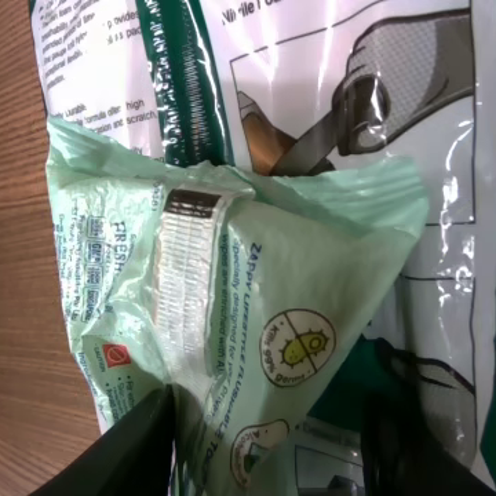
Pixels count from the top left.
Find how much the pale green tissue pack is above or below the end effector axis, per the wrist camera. Up by 0.039 m.
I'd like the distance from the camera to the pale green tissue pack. 0.072 m.
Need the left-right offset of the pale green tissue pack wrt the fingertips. Left by 0.006 m.
